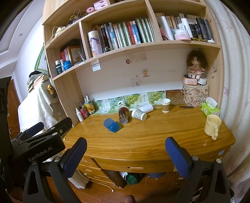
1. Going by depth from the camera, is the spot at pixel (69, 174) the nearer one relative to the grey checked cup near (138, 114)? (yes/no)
yes
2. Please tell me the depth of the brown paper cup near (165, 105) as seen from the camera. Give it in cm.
about 61.1 cm
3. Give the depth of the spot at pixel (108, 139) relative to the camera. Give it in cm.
about 53.8 cm
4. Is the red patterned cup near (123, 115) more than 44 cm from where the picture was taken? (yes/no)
yes
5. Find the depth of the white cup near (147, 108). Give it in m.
about 0.673 m
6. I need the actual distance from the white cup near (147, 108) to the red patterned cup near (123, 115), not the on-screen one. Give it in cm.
about 17.5 cm
